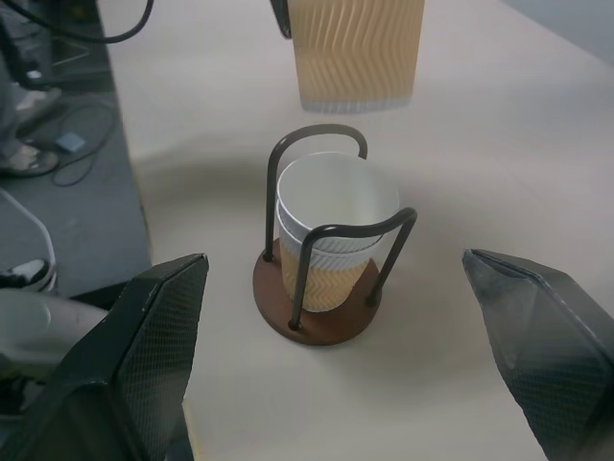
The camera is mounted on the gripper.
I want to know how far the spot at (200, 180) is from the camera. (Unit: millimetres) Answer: 375
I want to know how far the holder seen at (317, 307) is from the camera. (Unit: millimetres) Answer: 275
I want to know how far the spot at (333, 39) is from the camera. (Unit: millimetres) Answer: 180
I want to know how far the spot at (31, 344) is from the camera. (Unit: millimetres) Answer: 382
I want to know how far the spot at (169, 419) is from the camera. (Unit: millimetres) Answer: 72
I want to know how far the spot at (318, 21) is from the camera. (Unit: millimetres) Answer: 177
